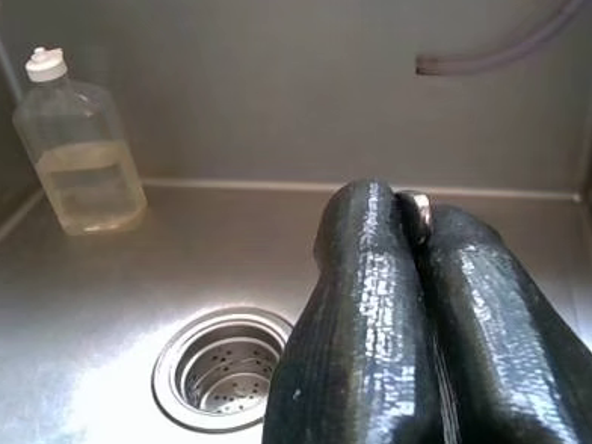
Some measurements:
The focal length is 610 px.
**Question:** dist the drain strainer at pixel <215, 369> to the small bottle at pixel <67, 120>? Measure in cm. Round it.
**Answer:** around 24 cm

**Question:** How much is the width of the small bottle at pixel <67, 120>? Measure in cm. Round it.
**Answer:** around 8 cm

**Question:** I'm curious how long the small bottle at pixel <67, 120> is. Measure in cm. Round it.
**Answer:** around 18 cm

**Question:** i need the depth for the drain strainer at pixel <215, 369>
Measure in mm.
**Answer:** around 436 mm

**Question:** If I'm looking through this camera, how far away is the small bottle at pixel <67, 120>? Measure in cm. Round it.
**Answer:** around 49 cm

